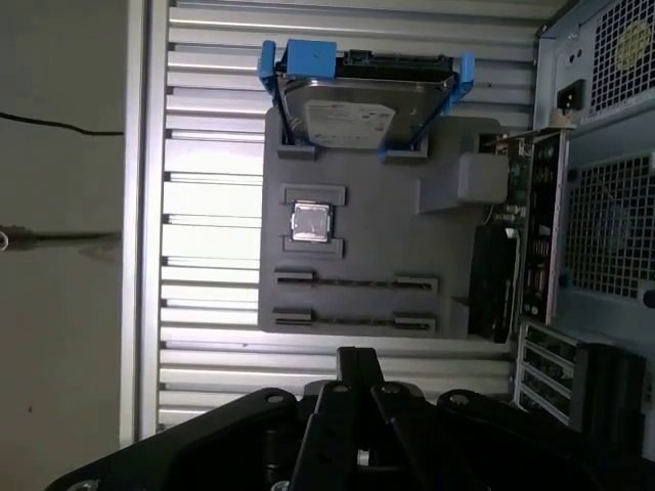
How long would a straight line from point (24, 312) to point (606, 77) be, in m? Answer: 1.414 metres.
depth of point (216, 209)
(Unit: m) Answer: 0.375 metres.
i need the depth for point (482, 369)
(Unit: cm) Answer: 38.6 centimetres.
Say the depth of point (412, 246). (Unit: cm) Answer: 37.2 centimetres.
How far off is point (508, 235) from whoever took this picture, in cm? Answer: 30.5 centimetres.
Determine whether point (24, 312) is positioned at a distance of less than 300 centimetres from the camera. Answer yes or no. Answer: Yes.
